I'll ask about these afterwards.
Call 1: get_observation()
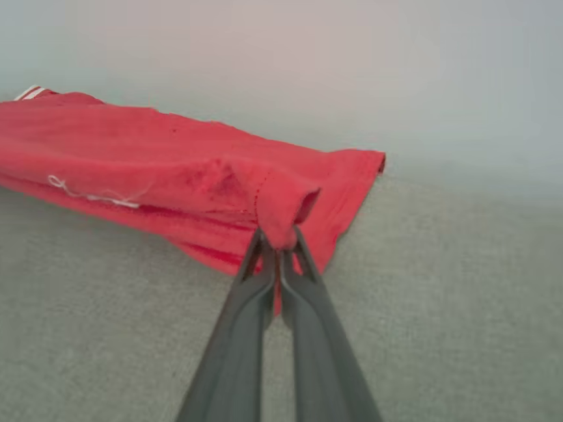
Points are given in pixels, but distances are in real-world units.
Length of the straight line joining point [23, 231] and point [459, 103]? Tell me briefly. 17 inches
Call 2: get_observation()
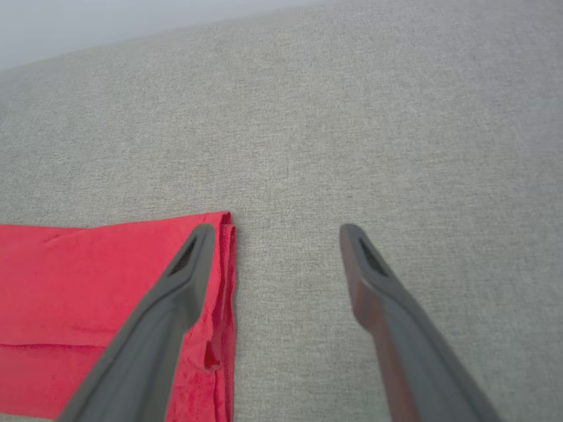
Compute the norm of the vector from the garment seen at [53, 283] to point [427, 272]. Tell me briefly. Just about 11 inches.
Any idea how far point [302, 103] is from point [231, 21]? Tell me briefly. That's roughly 7 inches.
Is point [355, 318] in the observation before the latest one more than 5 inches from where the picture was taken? yes
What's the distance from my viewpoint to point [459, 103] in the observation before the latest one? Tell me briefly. Approximately 14 inches.
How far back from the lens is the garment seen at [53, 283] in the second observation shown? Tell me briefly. 9 inches or so.
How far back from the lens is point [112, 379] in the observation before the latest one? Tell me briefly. 7 inches or so.
